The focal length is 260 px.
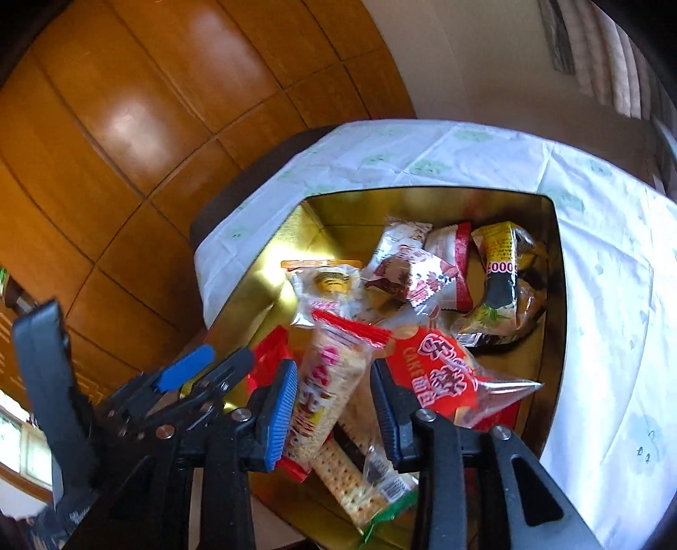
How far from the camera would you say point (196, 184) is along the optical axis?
92.0cm

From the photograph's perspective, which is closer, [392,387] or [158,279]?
[392,387]

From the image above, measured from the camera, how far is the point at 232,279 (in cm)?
37.6

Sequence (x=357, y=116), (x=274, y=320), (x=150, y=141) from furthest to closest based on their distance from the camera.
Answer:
1. (x=357, y=116)
2. (x=150, y=141)
3. (x=274, y=320)

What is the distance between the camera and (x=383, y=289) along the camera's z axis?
0.684 feet

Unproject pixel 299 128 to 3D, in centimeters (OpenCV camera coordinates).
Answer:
(-16.3, -79.0, 104.5)

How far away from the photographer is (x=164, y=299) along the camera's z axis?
3.475ft

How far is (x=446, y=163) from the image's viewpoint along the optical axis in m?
0.30

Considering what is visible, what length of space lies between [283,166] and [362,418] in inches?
24.71

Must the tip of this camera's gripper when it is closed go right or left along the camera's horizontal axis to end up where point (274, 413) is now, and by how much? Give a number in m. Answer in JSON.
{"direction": "left", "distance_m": 0.021}

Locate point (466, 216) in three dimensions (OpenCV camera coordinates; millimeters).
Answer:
(125, -74, 214)

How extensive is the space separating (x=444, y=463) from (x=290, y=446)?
0.12 meters

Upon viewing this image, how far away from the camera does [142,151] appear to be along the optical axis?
2.307 feet

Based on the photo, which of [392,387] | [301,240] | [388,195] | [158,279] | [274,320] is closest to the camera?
[392,387]

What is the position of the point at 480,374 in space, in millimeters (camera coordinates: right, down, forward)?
(72, 39, 108)

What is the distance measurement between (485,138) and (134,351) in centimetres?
158.0

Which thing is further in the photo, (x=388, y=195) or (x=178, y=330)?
(x=178, y=330)

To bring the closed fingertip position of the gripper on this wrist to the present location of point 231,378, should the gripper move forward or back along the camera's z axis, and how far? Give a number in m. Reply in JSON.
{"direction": "forward", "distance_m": 0.021}

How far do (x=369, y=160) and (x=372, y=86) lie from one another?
3.880 ft

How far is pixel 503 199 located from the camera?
175 millimetres

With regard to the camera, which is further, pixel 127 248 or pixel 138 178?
pixel 127 248

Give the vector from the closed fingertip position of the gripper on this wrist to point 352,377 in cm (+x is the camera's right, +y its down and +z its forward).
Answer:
(0.9, 0.8, 0.5)

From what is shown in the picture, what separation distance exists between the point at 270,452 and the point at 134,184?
3.783ft

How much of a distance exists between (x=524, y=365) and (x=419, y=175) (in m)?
0.27

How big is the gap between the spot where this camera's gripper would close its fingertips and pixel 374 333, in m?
0.03

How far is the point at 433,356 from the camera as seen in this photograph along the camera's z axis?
0.12m

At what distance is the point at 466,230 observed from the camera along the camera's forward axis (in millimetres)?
213
